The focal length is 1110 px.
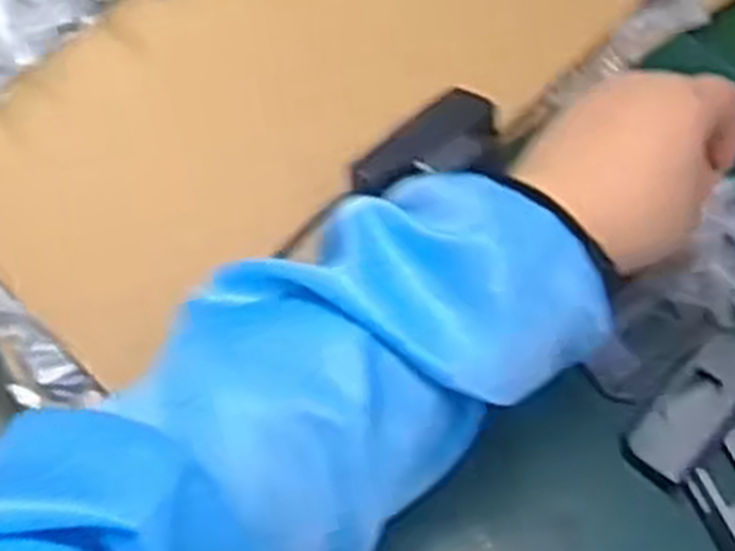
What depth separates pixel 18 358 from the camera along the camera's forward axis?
1.755 ft

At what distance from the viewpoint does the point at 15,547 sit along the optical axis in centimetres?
32.4

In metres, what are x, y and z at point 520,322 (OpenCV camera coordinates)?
(0.058, 0.016, 0.407)

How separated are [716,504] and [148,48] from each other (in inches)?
14.68

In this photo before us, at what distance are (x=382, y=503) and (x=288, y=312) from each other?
3.01 inches

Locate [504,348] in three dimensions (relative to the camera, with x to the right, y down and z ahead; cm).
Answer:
(5.1, 2.6, 40.6)

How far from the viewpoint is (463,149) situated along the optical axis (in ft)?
1.432

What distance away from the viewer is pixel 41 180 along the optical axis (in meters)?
0.575

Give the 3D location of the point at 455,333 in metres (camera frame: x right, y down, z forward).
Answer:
(0.032, 0.020, 0.398)

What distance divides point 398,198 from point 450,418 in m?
0.086

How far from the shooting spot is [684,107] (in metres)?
0.459

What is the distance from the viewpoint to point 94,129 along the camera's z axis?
58.9cm

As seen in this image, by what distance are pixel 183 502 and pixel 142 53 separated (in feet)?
1.060

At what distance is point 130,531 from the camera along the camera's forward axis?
1.085 ft

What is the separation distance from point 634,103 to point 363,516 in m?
0.198

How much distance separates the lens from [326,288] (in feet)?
1.333

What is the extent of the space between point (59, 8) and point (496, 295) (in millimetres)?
329

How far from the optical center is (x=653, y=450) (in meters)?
0.485
